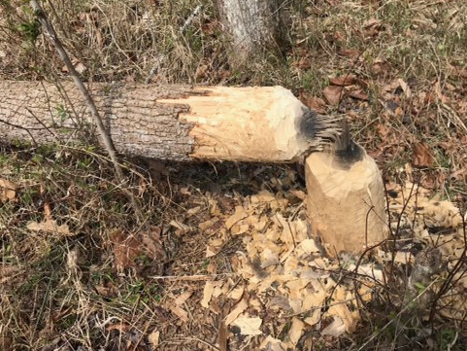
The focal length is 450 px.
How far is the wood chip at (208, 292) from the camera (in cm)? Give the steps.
Edge pixels: (210, 281), (204, 308)
Physical size ~ 14.3 cm
Size in pixels = sqrt((210 - 204)**2 + (308 - 281)**2) = 28 px
Distance from the camera = focal length * physical size / size in pixels = 450 * 14.3 / 28 = 229.8 cm
